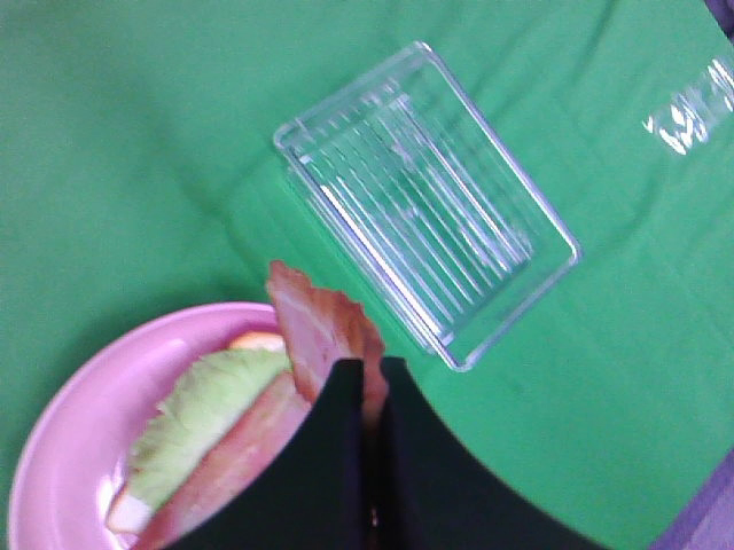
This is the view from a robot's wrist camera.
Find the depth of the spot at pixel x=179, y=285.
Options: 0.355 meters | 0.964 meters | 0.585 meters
0.355 meters
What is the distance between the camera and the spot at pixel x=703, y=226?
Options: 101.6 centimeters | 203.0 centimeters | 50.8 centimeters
50.8 centimeters
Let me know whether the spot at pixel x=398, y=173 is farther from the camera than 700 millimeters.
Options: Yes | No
No
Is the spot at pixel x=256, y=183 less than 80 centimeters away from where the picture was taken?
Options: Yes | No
Yes
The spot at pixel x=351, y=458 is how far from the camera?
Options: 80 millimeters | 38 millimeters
80 millimeters
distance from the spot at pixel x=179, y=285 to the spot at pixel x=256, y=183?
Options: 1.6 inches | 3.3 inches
3.3 inches
